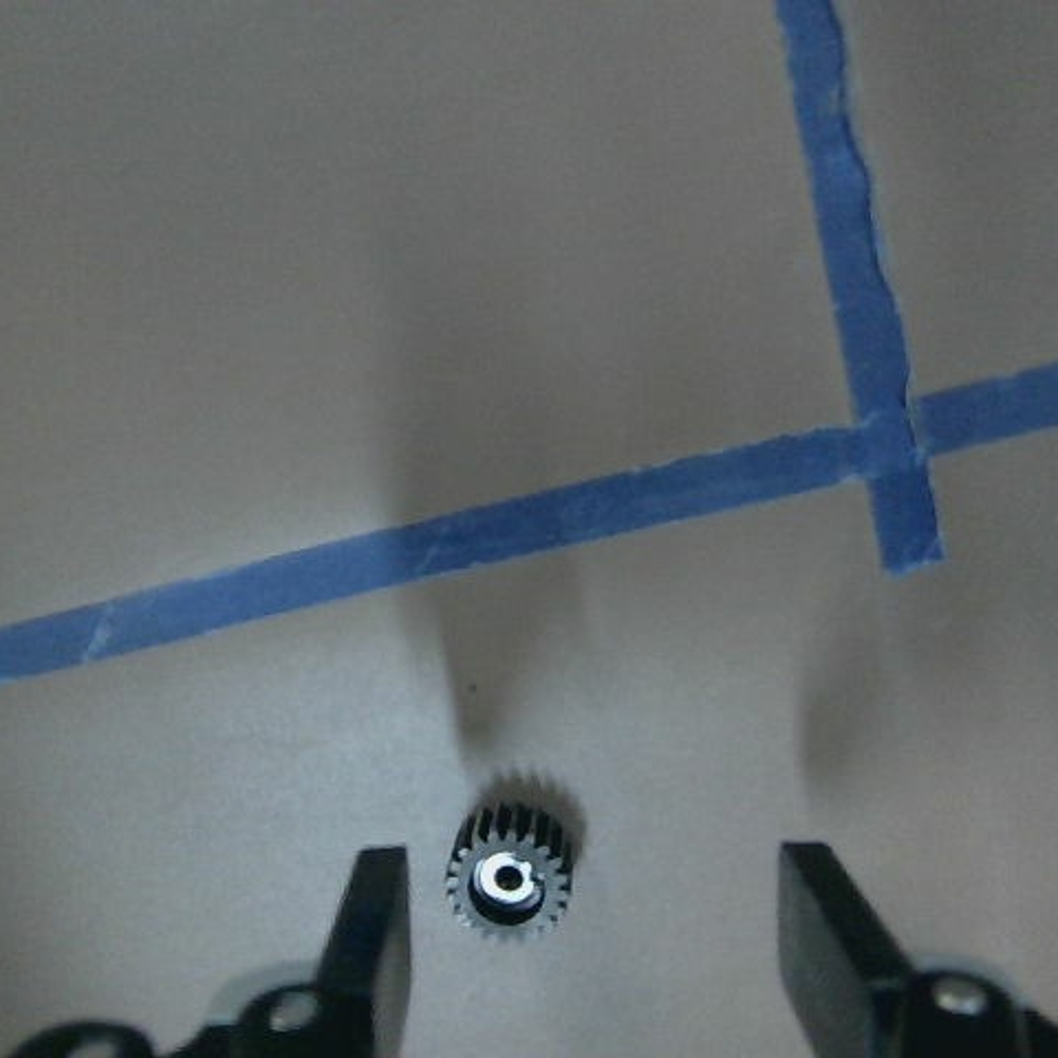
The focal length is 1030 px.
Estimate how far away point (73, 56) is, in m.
0.165
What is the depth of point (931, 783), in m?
0.176
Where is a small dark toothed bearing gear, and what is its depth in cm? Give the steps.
Pixel: (514, 858)
Edge pixels: (491, 932), (533, 807)
Size in the image = sqrt((533 - 491)^2 + (932 - 807)^2) = 132 px
Real size ≈ 2.3 cm
Distance from the camera = focal length * real size / size in the image = 1030 * 2.3 / 132 = 17.9 cm
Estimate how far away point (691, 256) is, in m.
0.163
